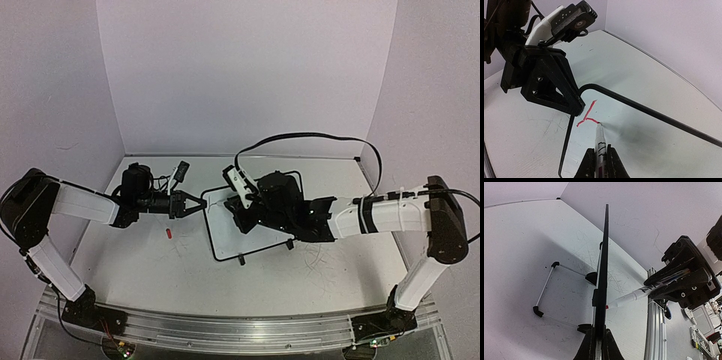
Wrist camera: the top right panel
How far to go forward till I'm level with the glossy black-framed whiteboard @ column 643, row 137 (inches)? I'd say 1.2in.
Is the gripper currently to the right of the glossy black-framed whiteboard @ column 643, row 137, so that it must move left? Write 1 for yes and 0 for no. 0
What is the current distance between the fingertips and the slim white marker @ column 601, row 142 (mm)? 10mm from the fingertips.
